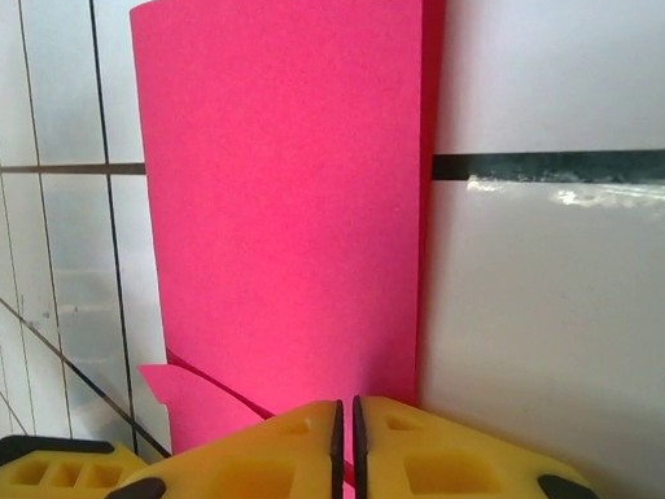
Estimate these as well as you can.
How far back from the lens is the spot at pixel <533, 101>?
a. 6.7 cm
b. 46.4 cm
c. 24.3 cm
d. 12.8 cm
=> a.
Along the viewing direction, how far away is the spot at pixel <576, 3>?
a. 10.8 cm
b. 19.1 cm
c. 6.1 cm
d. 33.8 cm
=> c.
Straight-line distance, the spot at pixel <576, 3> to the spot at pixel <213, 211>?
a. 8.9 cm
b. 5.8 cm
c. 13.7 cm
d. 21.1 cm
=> a.
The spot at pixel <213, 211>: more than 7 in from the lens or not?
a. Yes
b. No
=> b.
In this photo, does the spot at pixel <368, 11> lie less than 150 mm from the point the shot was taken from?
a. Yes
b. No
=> a.
